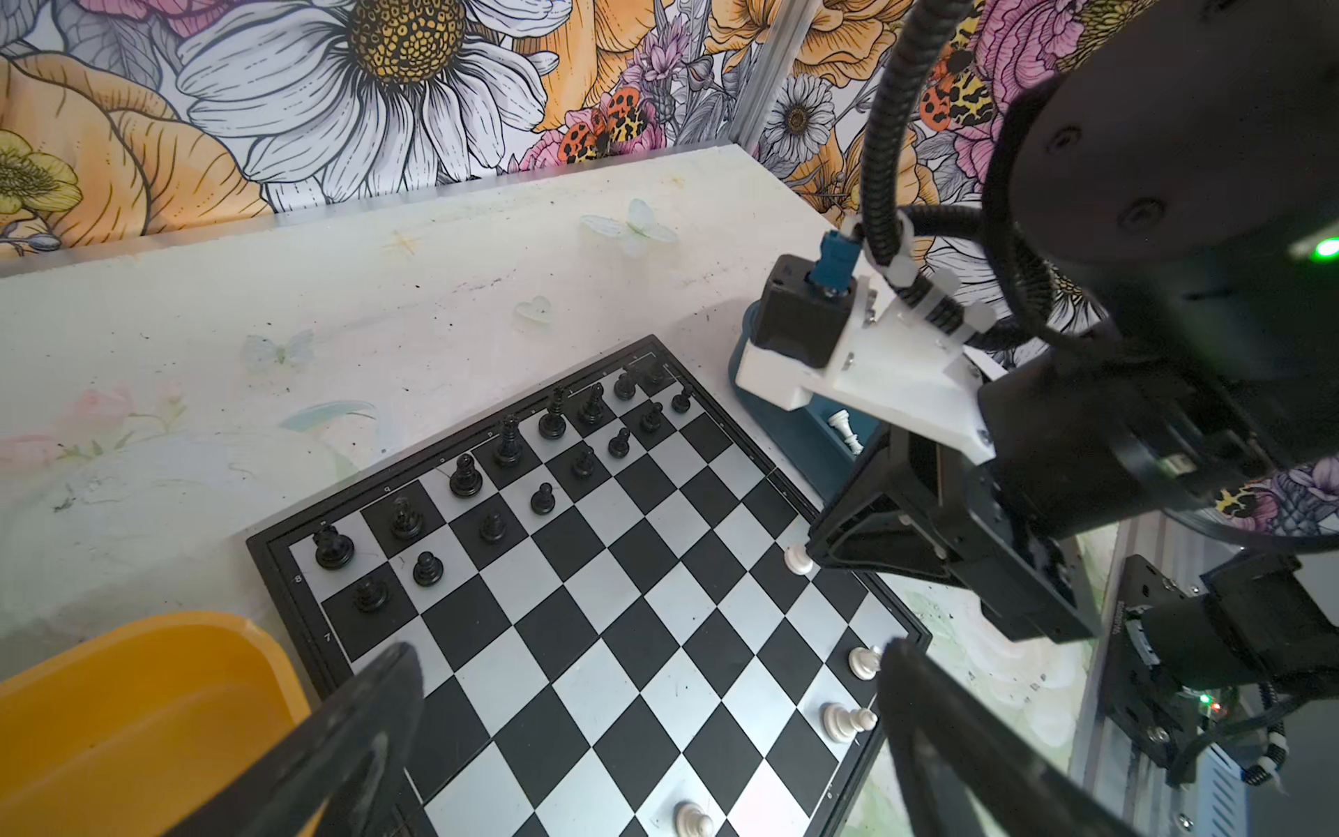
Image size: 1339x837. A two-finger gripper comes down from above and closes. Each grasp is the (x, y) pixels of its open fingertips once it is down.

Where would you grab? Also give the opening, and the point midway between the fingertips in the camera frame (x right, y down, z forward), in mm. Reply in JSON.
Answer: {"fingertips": [[420, 548], [437, 598]], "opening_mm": 30, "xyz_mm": [-128, 91, 269]}

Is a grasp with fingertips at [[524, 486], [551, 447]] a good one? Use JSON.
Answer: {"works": false, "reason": "misses"}

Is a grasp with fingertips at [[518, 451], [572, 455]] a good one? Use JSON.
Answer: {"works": false, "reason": "finger_hits_object"}

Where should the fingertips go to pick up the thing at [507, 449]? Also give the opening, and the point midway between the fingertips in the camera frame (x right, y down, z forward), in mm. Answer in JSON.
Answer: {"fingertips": [[481, 447], [537, 453]], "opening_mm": 37, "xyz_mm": [-99, 30, 324]}

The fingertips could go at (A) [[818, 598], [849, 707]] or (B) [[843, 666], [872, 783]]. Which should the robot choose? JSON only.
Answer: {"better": "B", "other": "misses"}

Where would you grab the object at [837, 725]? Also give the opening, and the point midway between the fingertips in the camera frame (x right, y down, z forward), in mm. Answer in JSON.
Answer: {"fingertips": [[835, 661], [872, 787]], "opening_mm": 63, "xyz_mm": [126, 187, 296]}

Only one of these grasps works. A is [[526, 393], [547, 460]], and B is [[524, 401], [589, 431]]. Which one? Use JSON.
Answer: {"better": "B", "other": "slips"}

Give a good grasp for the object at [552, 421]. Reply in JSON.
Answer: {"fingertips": [[532, 415], [576, 425]]}

